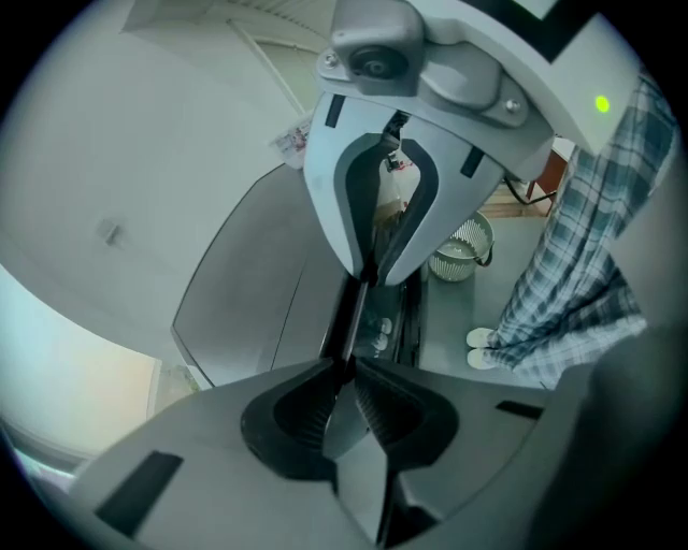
- Under 0.2m from the camera, the point at 334,295? Reply YES or NO.
- YES
- please estimate depth for the point at 462,373
- approx. 0.597m
- If you measured from the camera, would the point at 357,164 or the point at 245,185 be closer?
- the point at 357,164
- what is distance of the point at 468,297 to the camera
- approx. 0.747m
